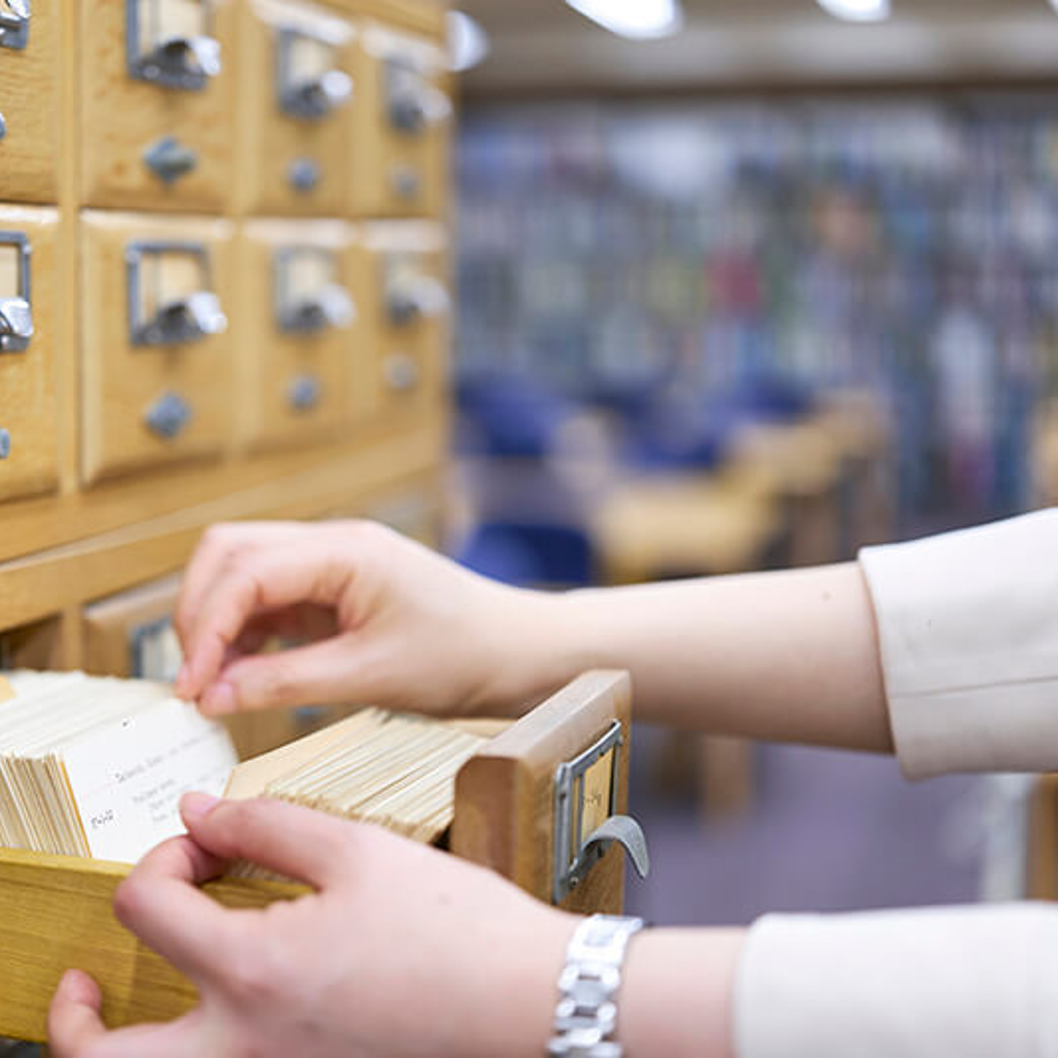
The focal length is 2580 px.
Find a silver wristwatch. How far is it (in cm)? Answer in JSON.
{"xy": [592, 989], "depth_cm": 77.5}
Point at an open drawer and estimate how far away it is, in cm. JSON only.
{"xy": [64, 906], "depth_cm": 89.6}
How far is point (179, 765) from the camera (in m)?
0.985
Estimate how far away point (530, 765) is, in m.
0.829
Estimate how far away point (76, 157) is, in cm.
106.6
